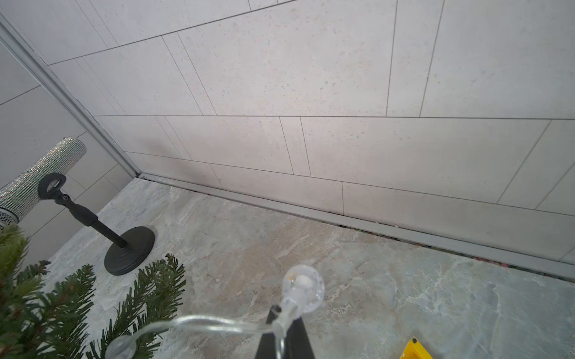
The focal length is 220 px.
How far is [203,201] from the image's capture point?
0.568m

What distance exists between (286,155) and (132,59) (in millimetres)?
324

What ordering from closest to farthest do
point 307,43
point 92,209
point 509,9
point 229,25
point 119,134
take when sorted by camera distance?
point 509,9 < point 307,43 < point 229,25 < point 119,134 < point 92,209

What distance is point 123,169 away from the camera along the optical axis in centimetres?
74.4

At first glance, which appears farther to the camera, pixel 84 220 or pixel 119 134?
pixel 119 134

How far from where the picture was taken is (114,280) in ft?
1.528

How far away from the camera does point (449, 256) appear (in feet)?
1.103

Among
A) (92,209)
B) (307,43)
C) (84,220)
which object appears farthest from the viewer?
(92,209)

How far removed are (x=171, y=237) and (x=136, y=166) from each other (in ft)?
1.297

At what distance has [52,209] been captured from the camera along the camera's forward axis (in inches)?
23.60

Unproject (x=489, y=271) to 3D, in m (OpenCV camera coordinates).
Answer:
(0.289, 0.123, 0.311)

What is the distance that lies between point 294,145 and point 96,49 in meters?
0.422

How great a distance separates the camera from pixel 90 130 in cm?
64.2

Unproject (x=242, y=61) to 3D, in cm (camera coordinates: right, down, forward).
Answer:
(-6.5, -15.5, 31.4)

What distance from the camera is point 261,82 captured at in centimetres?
32.5

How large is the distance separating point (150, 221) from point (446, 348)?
0.649 metres

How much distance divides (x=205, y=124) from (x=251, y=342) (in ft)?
1.230

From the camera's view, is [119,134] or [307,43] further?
[119,134]

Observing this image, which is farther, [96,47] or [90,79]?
[90,79]

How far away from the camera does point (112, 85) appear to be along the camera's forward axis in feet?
1.584

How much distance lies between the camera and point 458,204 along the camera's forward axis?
1.076 feet

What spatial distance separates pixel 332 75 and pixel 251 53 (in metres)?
0.115

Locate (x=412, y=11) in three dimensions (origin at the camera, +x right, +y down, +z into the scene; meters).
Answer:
(0.115, -0.144, 0.209)
